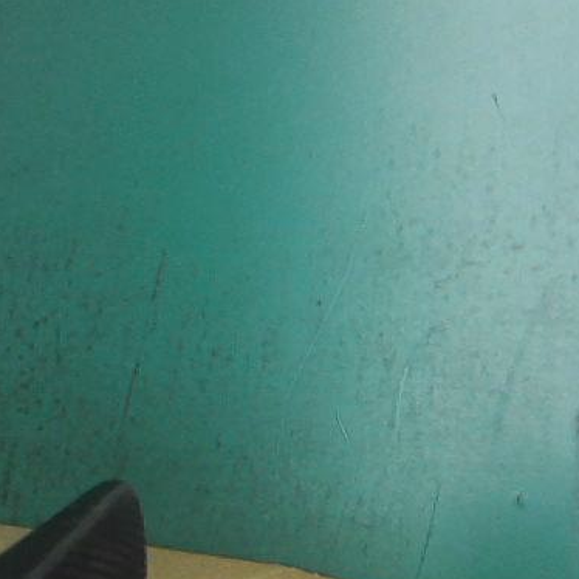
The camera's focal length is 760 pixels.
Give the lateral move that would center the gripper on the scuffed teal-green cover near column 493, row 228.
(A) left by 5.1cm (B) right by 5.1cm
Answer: B
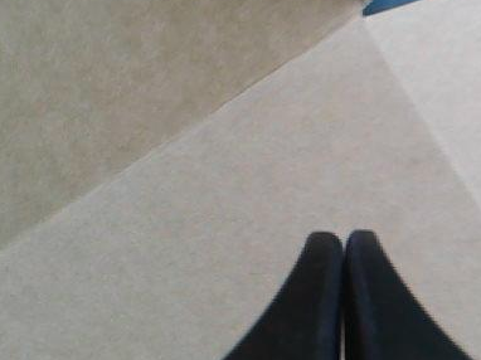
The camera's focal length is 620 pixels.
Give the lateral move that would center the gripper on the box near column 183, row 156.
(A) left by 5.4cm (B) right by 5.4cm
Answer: A
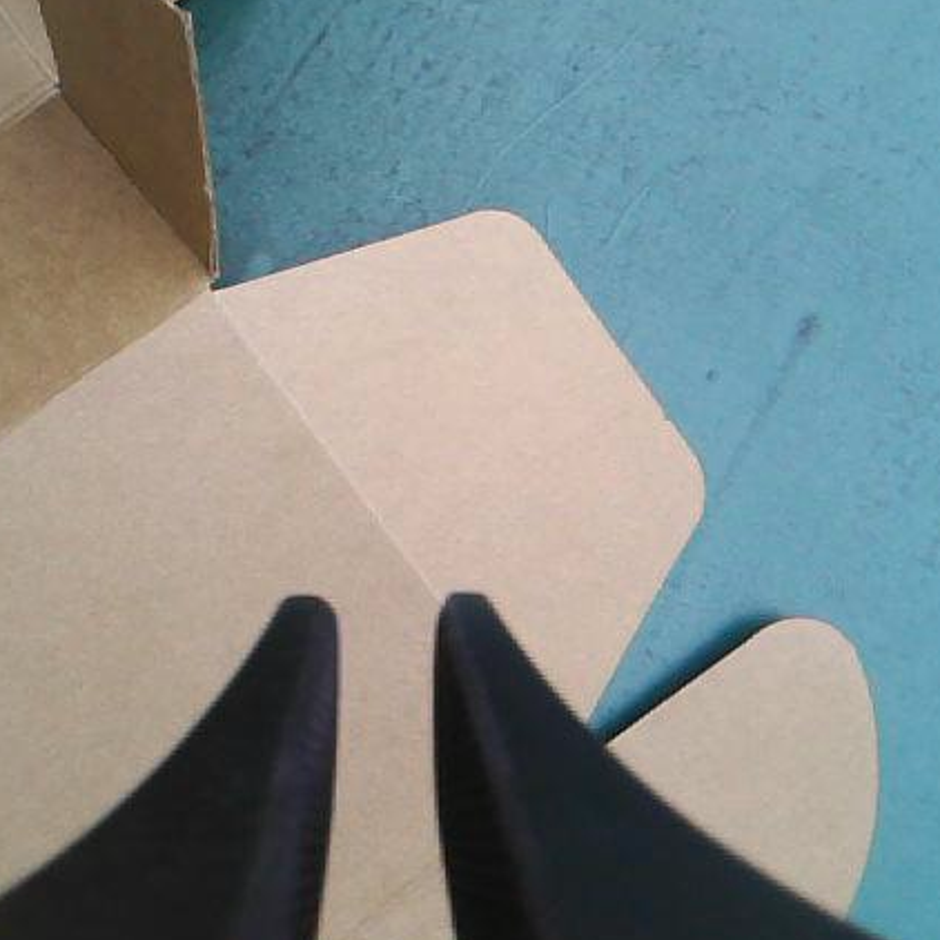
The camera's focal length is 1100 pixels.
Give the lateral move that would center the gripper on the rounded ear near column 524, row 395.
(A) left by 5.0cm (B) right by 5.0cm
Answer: B
